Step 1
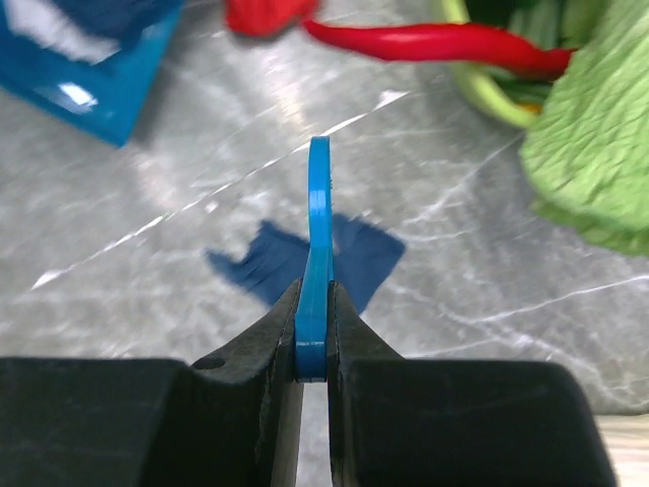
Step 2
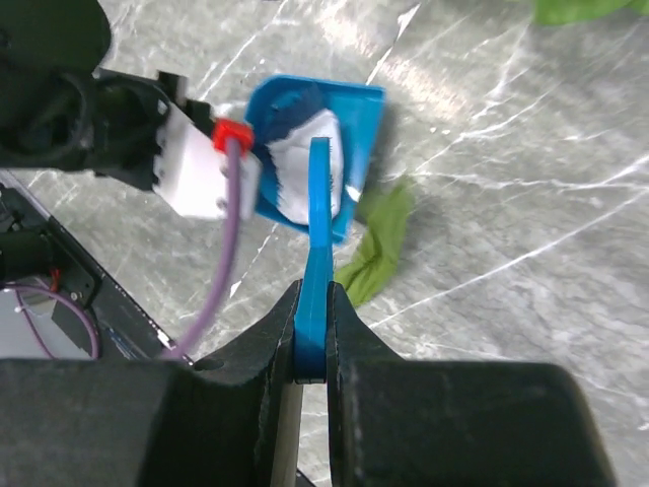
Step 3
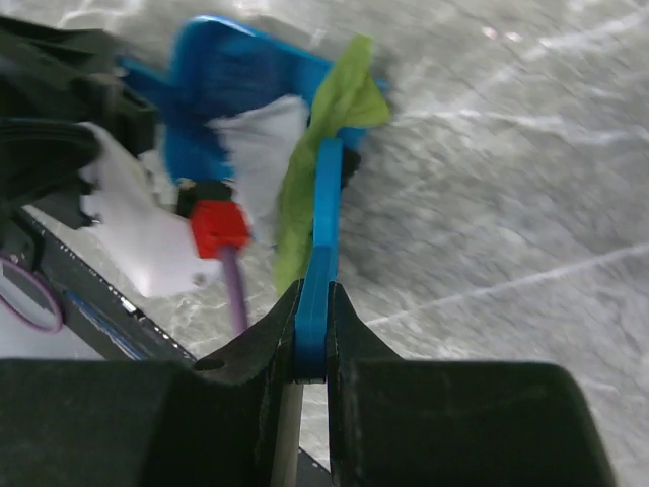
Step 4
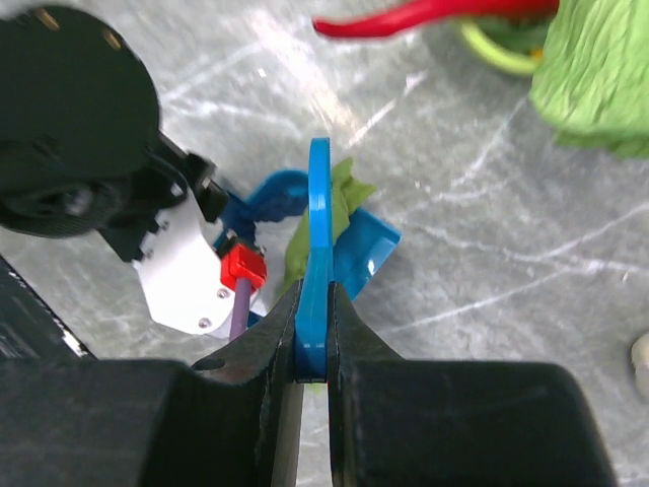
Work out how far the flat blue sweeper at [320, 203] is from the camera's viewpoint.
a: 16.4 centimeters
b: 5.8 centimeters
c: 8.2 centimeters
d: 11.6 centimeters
a
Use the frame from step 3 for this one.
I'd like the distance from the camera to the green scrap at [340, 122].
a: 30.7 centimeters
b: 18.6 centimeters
b
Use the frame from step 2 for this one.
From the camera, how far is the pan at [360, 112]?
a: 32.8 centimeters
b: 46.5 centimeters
a
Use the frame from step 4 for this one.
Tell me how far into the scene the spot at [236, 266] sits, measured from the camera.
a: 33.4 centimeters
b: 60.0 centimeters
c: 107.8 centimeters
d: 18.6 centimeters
d
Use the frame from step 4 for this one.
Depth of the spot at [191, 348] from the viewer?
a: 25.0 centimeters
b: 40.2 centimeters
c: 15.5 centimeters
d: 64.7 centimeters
b
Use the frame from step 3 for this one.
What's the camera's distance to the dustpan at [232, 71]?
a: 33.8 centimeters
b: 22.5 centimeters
b
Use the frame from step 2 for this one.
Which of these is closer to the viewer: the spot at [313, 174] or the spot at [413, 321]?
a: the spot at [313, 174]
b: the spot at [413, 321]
a
